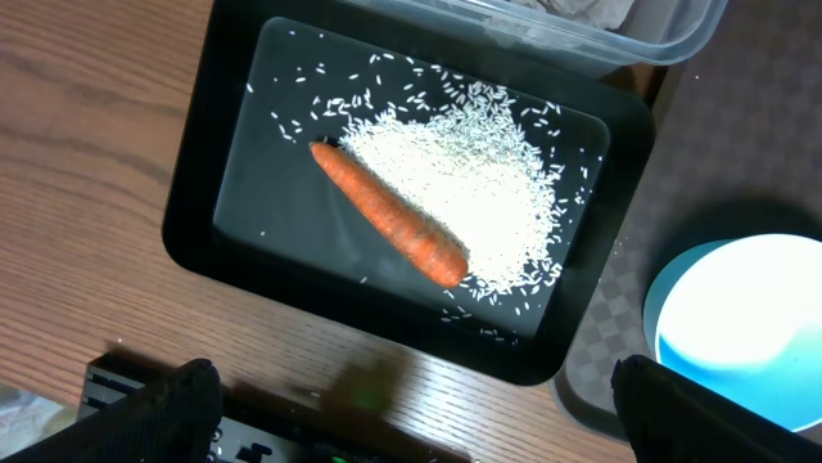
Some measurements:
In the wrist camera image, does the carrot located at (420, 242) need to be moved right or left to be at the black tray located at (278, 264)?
left

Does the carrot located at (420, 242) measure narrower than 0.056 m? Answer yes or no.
yes

